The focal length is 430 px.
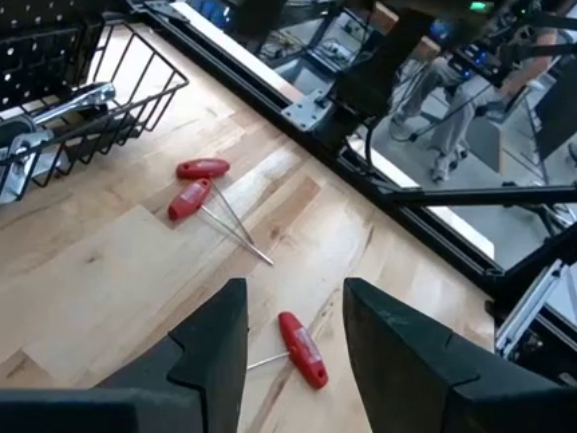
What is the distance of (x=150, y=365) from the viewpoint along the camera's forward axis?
0.204ft

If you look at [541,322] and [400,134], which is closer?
[541,322]

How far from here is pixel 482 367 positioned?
65 millimetres

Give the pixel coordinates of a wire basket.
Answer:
[50,114]

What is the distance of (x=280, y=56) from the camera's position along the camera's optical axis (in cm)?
278.5

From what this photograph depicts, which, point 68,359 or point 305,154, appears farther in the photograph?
point 305,154

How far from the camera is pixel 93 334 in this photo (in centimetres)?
32.0

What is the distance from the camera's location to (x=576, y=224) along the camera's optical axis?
2.014ft

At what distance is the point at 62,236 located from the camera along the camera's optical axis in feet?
1.189

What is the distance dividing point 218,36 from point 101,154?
456 millimetres

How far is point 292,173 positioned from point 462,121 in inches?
124.67

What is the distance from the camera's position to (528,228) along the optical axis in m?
3.613

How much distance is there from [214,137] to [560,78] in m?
5.795

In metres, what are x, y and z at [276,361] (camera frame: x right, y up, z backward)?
(-0.012, -0.133, -0.395)

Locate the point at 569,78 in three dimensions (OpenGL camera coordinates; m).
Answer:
(3.157, 1.553, -5.084)

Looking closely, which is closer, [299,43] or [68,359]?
[68,359]

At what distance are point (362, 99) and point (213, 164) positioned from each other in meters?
0.246

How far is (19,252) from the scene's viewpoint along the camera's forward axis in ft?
1.089
